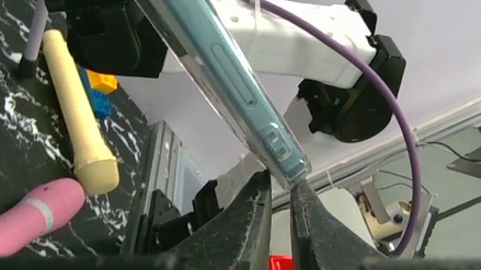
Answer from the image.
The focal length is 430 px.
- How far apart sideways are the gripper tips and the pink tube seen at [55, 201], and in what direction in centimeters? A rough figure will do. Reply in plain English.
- Something like 22 cm left.
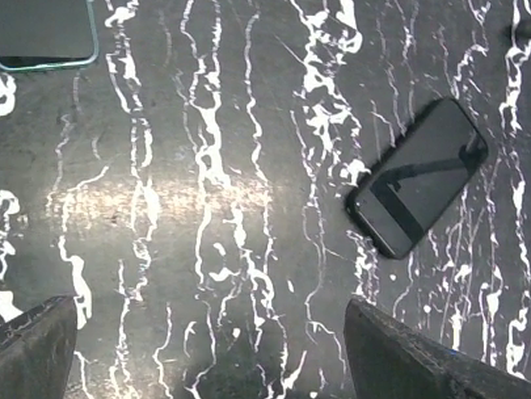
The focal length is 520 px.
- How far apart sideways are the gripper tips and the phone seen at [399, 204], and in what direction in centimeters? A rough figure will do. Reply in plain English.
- Something like 16 cm right.
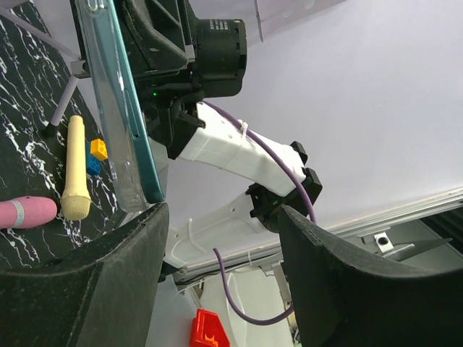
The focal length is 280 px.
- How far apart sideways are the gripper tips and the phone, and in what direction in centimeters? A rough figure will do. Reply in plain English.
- Something like 3 cm left.
